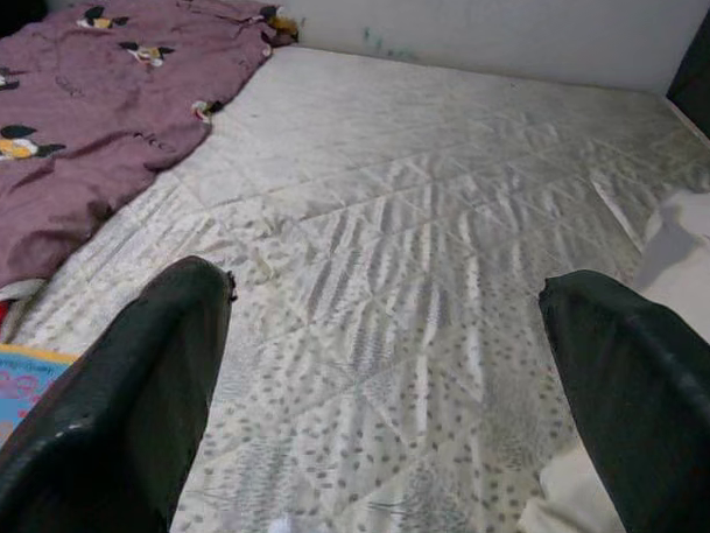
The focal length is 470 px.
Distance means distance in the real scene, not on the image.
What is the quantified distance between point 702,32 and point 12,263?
1460 mm

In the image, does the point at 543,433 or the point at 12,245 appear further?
the point at 12,245

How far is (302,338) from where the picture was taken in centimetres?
53.7

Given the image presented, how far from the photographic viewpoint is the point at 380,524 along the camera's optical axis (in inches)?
15.52

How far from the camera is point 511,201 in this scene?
804 millimetres

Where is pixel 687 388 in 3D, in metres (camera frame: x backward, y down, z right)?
(-0.063, 0.016, 0.043)

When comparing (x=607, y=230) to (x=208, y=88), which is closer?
(x=607, y=230)

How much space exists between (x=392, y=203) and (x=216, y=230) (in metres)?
0.276

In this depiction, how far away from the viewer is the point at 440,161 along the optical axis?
0.885 meters

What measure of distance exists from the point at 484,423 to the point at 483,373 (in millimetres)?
62

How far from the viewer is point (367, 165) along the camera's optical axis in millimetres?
849

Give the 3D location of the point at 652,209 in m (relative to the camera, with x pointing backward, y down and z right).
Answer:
(-0.829, -0.099, 0.517)

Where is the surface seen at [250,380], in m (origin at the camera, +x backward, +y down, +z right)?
(-0.489, 0.118, -0.109)

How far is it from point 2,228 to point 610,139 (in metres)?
1.106

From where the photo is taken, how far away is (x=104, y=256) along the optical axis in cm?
61.9

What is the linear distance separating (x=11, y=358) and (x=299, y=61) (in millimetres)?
1004

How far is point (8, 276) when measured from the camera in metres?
0.529

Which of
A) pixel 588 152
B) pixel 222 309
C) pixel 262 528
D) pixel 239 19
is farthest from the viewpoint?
pixel 239 19

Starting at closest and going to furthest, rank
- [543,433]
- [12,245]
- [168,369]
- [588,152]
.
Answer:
[168,369]
[543,433]
[12,245]
[588,152]

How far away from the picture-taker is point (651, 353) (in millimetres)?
69

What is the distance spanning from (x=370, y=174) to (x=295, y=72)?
1.623ft

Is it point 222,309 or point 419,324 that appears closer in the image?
point 222,309

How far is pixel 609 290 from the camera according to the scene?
0.084 metres
